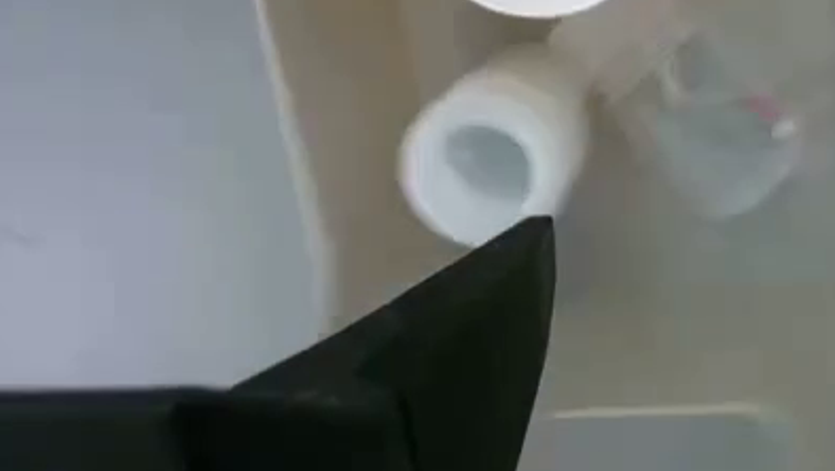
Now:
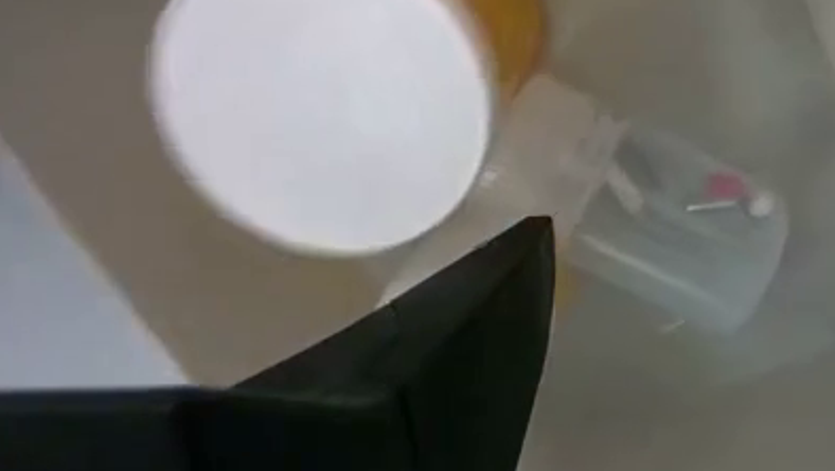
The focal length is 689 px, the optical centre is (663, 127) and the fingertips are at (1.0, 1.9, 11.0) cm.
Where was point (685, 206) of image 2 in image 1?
[716, 112]
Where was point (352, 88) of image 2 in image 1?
out of view
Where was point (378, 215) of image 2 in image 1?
out of view
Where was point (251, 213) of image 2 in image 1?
out of view
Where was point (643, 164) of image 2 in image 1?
[695, 66]
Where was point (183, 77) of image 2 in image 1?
out of view
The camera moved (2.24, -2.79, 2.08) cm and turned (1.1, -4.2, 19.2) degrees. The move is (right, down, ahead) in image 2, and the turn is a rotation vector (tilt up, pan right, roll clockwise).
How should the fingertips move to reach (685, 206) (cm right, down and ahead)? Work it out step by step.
Same point in image 1: (716, 112)
Lens distortion: small
Corrected for the turn = (716, 112) rotated by (-1.1, 4.2, -19.2) degrees = (760, 100)
Parallax in y = 100 - 206 = -106 px
Pixels from centre = 100 - 127 = -27 px
Depth = (focal length * move down - pixels from centre * move ahead) / parallax = (689 * (-2.79) - (-27) * 2.08) / (-106) = (-1922.31 - (-56.16)) / (-106) = -1866.15 / (-106) = 17.6 cm
Right of the camera = (x - centre x) * depth / focal length = (685 - 663) * 17.6 / 689 = 0.6 cm
Down from the camera = (y - centre y) * depth / focal length = (206 - 127) * 17.6 / 689 = 2.0 cm
From the fingertips = (right, down, depth) - fingertips = (0.6, 2.0, 17.6) - (1.0, 1.9, 11.0) = (-0.4, 0.1, 6.6) cm
Between the fingers? no
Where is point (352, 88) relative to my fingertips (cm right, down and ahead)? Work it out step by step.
Same point in image 1: out of view, so can't triangulate
Estimated depth: about 9.8 cm
Right of the camera = (x - centre x) * depth / focal length = (352 - 663) * 9.8 / 689 = -4.4 cm
Down from the camera = (y - centre y) * depth / focal length = (88 - 127) * 9.8 / 689 = -0.6 cm
From the fingertips = (right, down, depth) - fingertips = (-4.4, -0.6, 9.8) - (1.0, 1.9, 11.0) = (-5.4, -2.5, -1.2) cm
Between the fingers? no
